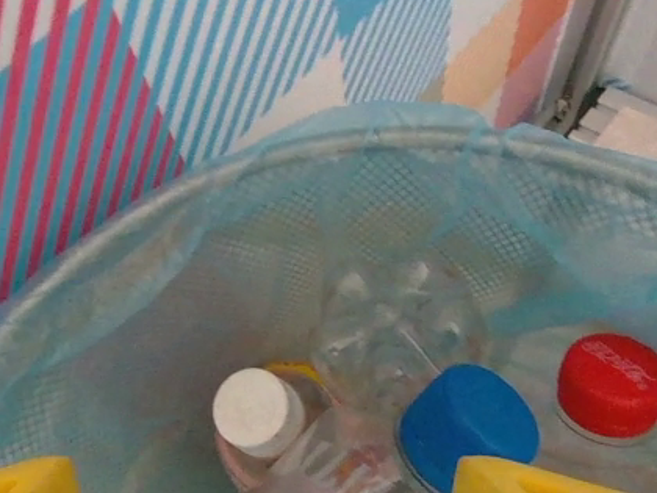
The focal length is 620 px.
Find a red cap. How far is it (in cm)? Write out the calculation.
Position in the image: (613, 384)
Edge pixels: (601, 435), (626, 336)
Apparent span = sqrt((626 - 601)^2 + (435 - 336)^2) = 102 px
Physical span: about 3.1 cm
Distance from the camera = focal length * physical span / apparent span = 620 * 3.1 / 102 = 18.8 cm
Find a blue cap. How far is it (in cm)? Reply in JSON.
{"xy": [468, 428], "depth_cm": 15.1}
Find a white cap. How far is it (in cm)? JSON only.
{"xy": [257, 413], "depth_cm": 22.3}
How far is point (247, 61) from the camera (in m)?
0.216
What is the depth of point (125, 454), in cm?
24.6
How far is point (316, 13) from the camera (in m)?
0.230
